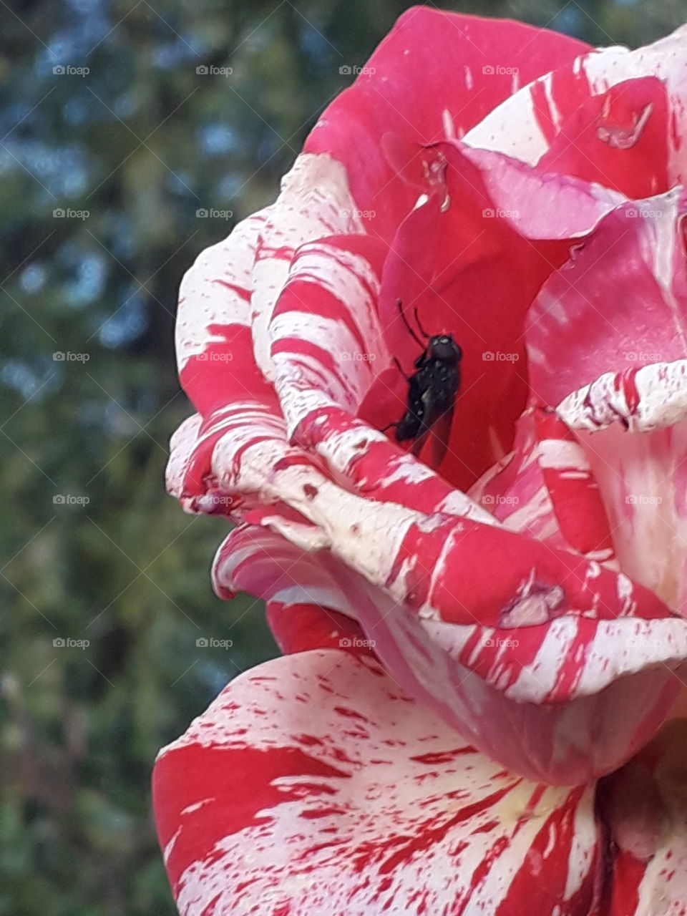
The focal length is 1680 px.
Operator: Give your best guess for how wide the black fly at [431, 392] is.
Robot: 0.004 m.
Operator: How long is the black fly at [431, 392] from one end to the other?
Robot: 0.013 m.
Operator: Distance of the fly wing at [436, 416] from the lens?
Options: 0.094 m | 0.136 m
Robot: 0.136 m
